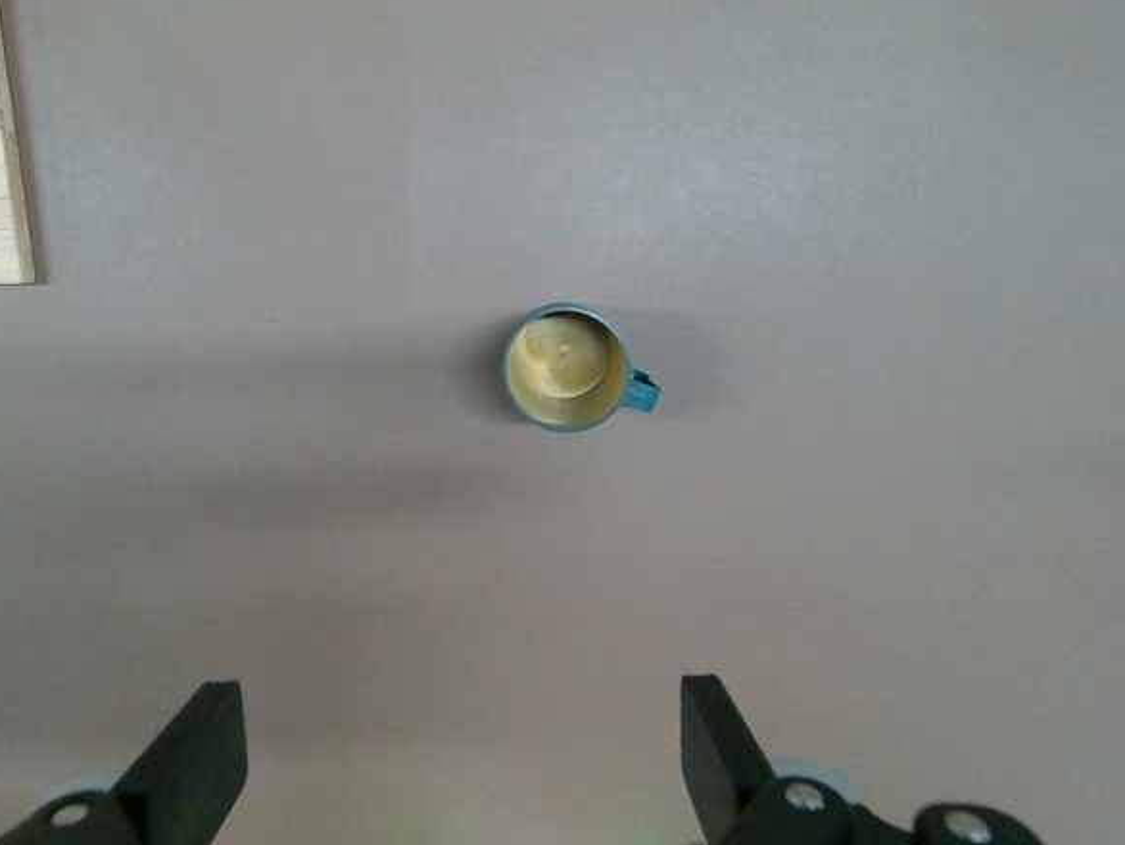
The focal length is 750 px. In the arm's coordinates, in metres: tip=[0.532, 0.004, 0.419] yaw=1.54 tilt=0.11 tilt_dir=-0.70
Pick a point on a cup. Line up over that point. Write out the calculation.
Cup: at (567, 365)
Spot straight below the gripper: (533, 385)
Gap right in the image ~ 0.026 m
Gap up in the image ~ 0.015 m
Image right, in the arm's axes = (cos(yaw), sin(yaw)) = (cos(1.54), sin(1.54)) = (0.031, 1.000)
Image up, in the arm's axes = (-sin(yaw), cos(yaw)) = (-1.000, 0.031)
Move = gap right * image right + gap up * image up = 0.026 * (0.031, 1.000) + 0.015 * (-1.000, 0.031) = (-0.014, 0.026) m
Goal = tip + move = (0.532, 0.004) + (-0.014, 0.026) = (0.518, 0.030) m
Distance to move = sqrt((-0.014)**2 + 0.026**2) = 0.030 m
Lined up already (within 0.02 m)? 0.030 >= 0.02, so no
